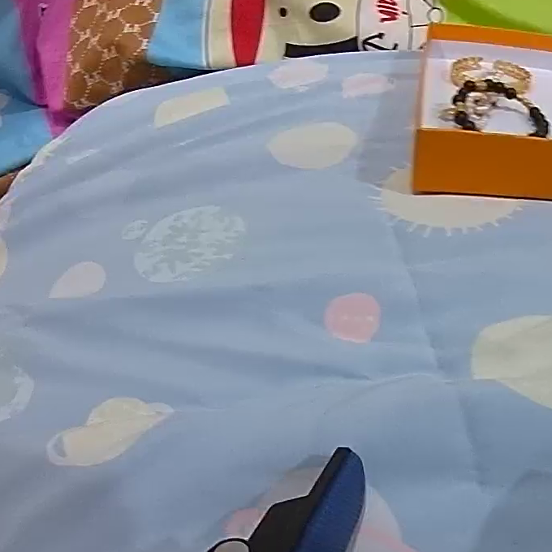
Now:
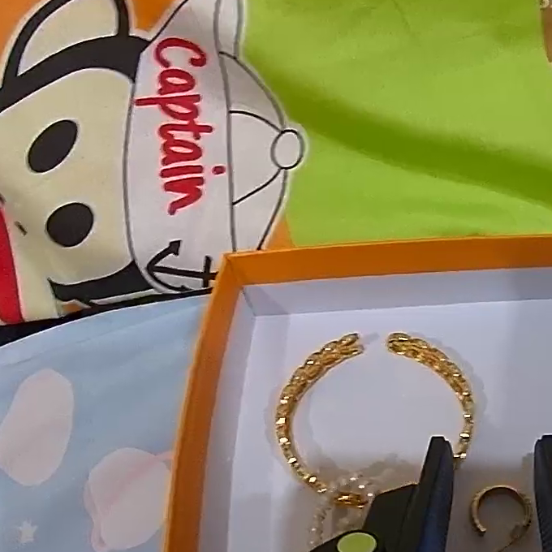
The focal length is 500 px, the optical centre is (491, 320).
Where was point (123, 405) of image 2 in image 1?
[363, 67]
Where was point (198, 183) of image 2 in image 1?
[395, 14]
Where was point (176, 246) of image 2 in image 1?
[381, 35]
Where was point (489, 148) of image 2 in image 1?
[533, 28]
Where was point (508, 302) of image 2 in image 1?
[543, 65]
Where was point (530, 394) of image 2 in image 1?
out of view
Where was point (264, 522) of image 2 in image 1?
[444, 89]
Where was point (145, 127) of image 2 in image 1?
out of view
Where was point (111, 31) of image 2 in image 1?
out of view
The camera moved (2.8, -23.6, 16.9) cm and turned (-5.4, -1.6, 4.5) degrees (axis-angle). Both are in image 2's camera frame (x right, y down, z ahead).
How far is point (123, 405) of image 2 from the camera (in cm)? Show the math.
Match in image 1: (363, 67)
Lens distortion: too large to triangulate
Depth ≈ 13.7 cm
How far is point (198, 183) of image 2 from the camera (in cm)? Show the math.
Match in image 1: (395, 14)
Lens distortion: too large to triangulate
Depth ≈ 18.0 cm
